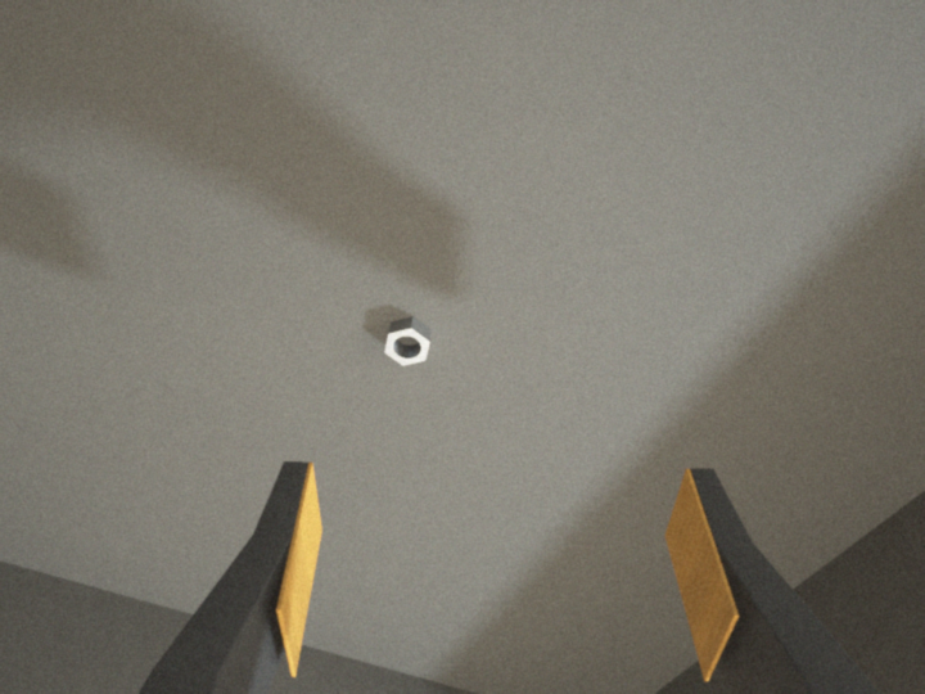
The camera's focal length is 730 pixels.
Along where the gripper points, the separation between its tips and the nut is 4.5 centimeters.
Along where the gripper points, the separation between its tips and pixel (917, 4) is 4.5 centimeters.
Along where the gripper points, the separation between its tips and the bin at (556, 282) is 4.6 centimeters.
